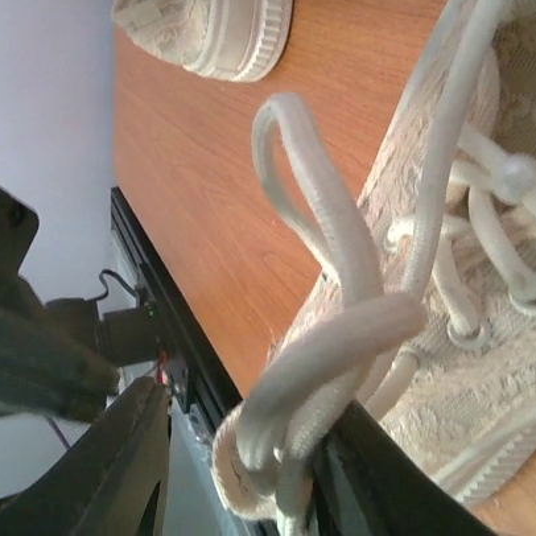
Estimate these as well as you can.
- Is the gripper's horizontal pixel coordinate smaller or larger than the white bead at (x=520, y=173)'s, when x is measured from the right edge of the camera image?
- larger
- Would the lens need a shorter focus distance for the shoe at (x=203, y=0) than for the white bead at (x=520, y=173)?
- no
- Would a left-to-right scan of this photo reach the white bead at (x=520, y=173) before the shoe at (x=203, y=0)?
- no
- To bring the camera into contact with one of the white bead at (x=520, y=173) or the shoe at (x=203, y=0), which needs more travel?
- the shoe
